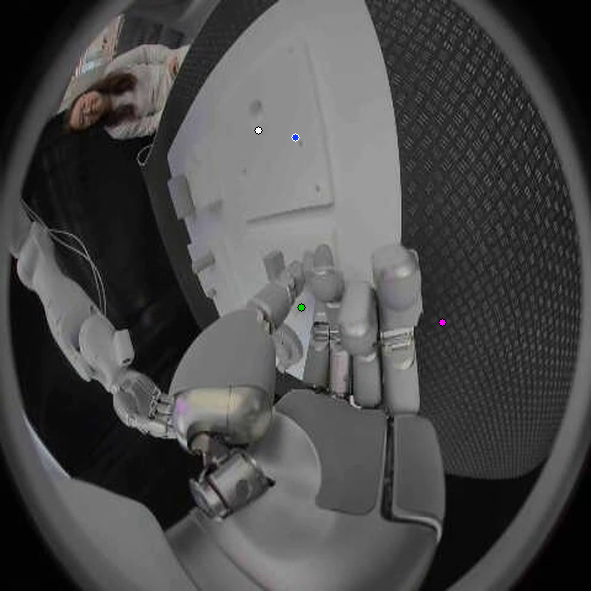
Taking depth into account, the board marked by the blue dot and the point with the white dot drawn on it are 43 mm apart.
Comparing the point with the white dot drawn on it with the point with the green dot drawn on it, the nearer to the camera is the point with the white dot drawn on it.
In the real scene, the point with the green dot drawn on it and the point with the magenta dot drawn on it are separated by 143 mm, point to point.
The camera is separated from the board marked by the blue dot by 106 mm.
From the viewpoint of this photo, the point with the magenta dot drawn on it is 110 mm away.
